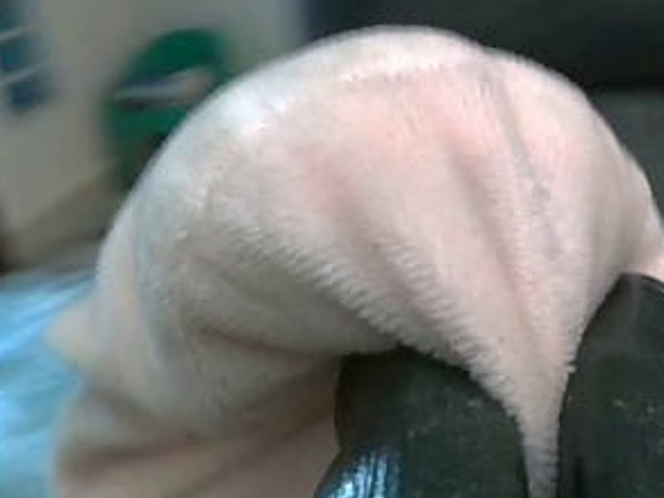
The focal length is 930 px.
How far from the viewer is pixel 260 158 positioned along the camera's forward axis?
0.250 feet

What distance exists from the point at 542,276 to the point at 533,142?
1.3 cm

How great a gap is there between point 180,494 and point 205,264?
46mm

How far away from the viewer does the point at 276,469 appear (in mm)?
103

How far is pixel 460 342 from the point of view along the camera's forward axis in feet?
0.220

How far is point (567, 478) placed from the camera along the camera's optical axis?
0.203 ft

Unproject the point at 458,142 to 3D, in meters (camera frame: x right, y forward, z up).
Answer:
(0.010, 0.075, 0.009)

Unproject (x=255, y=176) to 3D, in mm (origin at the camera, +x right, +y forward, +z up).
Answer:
(-6, 76, 6)

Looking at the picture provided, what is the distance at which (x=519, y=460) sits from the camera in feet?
0.201

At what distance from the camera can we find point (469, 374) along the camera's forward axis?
6.7 centimetres

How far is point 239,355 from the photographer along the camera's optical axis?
0.274 ft

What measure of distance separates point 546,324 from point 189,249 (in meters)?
0.030

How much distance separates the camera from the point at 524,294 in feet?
0.230

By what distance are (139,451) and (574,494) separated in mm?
67

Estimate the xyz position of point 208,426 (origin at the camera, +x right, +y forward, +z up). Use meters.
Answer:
(-0.013, 0.100, -0.019)

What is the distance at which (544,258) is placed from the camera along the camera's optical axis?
0.072m
